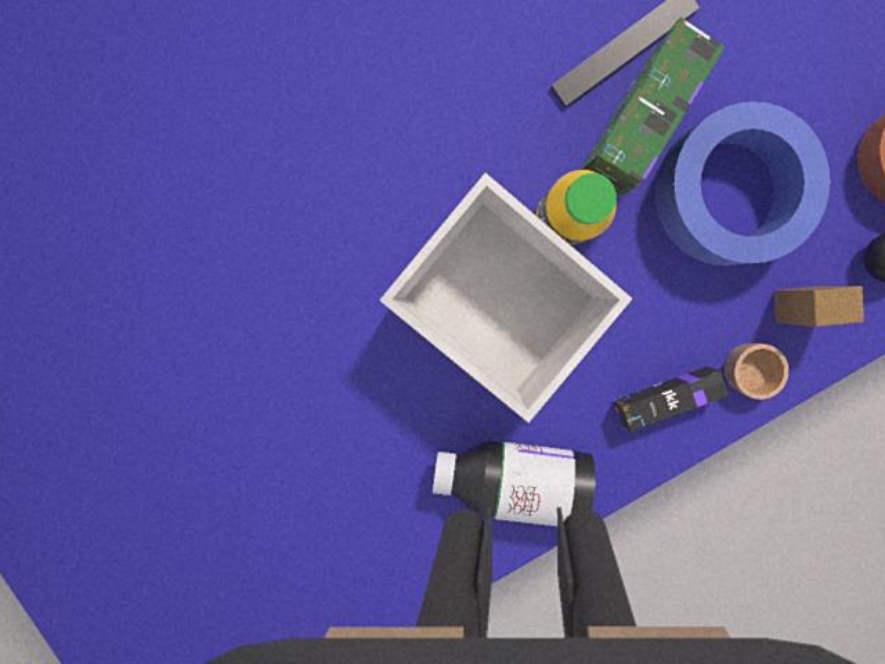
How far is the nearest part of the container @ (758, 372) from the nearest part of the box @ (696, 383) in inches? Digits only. 0.4
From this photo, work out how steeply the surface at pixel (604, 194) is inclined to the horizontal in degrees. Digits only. 0
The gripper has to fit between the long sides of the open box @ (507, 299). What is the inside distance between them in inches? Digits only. 3.6
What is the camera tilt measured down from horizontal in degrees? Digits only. 86
